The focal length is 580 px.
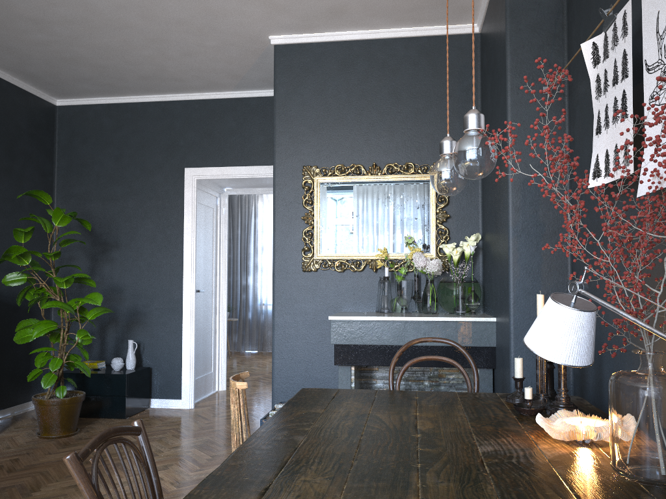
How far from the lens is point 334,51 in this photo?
166 inches

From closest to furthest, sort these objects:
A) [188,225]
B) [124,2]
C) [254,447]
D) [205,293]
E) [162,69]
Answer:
[254,447] < [124,2] < [162,69] < [188,225] < [205,293]

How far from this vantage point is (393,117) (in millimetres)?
4140

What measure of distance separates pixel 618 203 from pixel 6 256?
4115 millimetres

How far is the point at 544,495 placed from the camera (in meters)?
1.20

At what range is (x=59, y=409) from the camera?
4.33 metres

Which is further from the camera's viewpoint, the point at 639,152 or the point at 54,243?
the point at 54,243

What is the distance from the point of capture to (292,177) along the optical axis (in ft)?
13.9

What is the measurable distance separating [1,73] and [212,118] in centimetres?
181

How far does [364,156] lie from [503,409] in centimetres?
250

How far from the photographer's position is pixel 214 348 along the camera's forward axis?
6.24m

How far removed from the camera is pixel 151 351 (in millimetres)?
5509

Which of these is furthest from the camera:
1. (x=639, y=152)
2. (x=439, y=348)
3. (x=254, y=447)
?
(x=439, y=348)

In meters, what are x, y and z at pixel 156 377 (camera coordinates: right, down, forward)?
(-1.68, 1.13, 5.49)

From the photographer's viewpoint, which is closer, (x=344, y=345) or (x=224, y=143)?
(x=344, y=345)

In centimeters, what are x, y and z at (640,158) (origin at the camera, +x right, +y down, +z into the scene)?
(66, -22, 124)

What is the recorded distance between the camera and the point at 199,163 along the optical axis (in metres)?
5.53

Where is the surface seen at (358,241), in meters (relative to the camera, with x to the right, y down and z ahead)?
(0.18, -0.12, 4.12)

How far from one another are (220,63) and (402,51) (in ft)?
5.15

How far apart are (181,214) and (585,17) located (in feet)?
13.0

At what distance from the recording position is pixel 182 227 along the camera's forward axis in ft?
18.1

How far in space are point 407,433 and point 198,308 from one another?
438 centimetres
